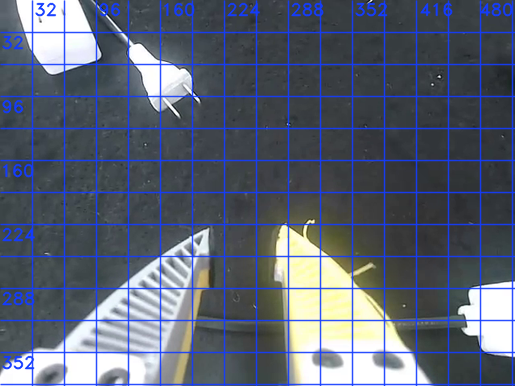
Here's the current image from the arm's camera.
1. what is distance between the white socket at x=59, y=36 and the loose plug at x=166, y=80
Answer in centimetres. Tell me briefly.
Best guess: 6.0 centimetres.
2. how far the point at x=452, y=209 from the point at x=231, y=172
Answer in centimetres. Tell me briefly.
About 11.1 centimetres.
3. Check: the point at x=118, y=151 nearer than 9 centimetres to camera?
no
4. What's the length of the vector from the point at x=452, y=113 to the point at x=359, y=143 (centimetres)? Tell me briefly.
5.7 centimetres or so.
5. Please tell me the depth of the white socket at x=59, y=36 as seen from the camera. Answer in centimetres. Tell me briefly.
Close to 19.1 centimetres.
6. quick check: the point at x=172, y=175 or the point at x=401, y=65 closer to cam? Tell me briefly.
The point at x=172, y=175.
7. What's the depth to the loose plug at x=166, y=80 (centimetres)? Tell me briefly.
Somewhere near 19.1 centimetres.
